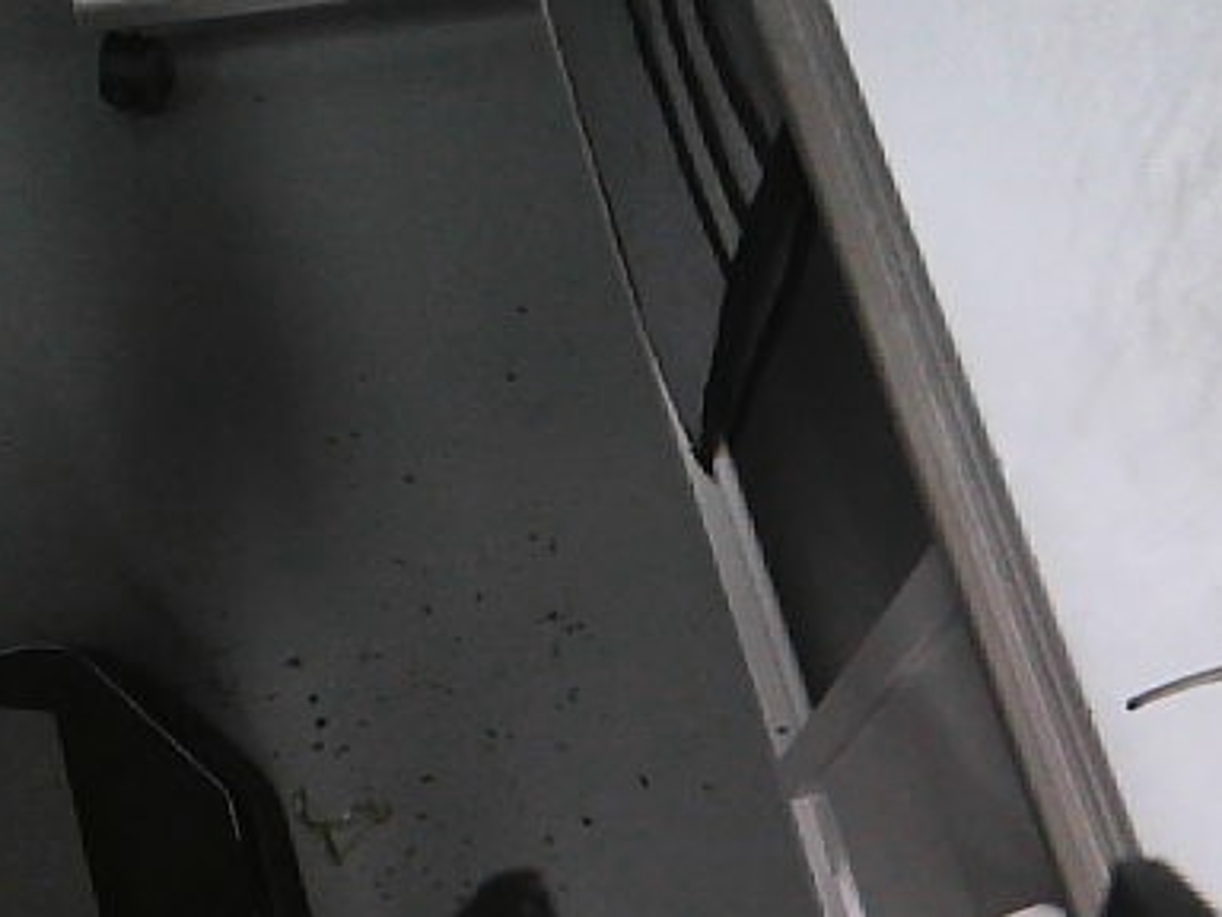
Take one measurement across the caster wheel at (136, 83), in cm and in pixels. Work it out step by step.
Real size ~ 6.1 cm
Opposite edges: (136, 33), (136, 113)
Apparent size = 113 - 33 = 80 px
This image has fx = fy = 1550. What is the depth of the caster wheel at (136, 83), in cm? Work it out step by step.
Distance = focal length * real size / apparent size = 1550 * 6.1 / 80 = 118.2 cm
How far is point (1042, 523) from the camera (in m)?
0.333
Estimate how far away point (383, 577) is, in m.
1.151
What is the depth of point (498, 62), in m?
1.305
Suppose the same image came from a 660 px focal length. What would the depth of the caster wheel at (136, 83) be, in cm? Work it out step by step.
Distance = focal length * real size / apparent size = 660 * 6.1 / 80 = 50.3 cm
